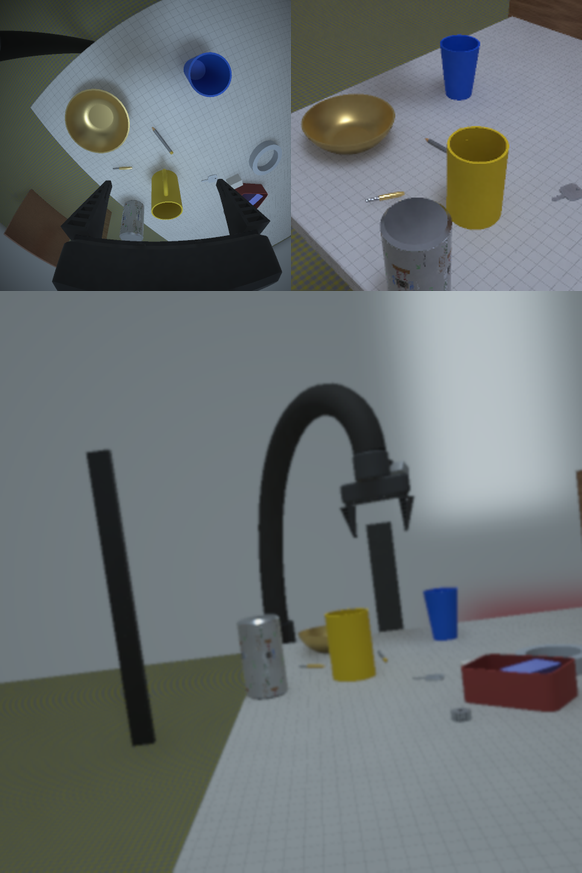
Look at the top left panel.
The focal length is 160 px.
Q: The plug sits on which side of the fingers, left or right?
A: From what I can see, left.
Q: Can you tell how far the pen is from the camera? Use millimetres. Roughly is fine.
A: Looks like 369 millimetres.
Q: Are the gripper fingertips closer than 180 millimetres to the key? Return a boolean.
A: false
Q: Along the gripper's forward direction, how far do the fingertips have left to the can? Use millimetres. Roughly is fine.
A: About 141 millimetres, forward only.
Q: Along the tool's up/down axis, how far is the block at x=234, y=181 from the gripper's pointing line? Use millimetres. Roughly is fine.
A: Estimate: 195 millimetres down.
